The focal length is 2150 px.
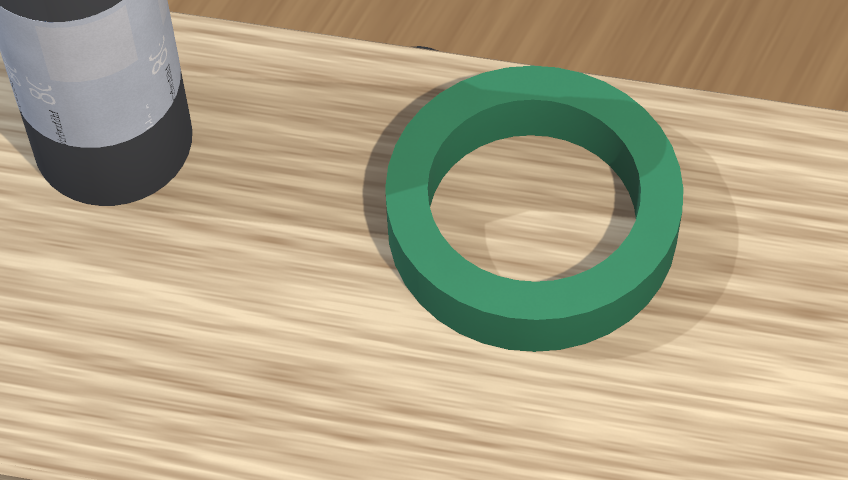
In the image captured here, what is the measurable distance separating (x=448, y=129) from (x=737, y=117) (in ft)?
0.371

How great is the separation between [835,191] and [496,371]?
0.478 ft

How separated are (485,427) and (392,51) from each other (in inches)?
6.41

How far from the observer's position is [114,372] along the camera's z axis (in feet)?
2.492

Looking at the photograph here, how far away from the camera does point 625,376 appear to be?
0.756m

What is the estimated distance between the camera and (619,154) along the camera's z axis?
785 millimetres

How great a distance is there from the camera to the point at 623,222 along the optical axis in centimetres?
78.7

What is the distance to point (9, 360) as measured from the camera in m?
0.763

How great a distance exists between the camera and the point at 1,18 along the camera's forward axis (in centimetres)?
70.6

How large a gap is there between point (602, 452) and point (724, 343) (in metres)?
0.061

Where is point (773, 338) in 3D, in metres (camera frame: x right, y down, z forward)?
(0.124, 0.035, 0.762)

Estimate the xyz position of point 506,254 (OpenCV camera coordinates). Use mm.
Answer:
(30, 5, 781)

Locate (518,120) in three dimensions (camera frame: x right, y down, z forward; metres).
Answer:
(0.035, -0.044, 0.797)

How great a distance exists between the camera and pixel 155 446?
2.444ft

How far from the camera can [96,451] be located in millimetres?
744

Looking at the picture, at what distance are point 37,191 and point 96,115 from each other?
2.67 inches

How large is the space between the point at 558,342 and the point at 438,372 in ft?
0.143

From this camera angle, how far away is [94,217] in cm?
79.2
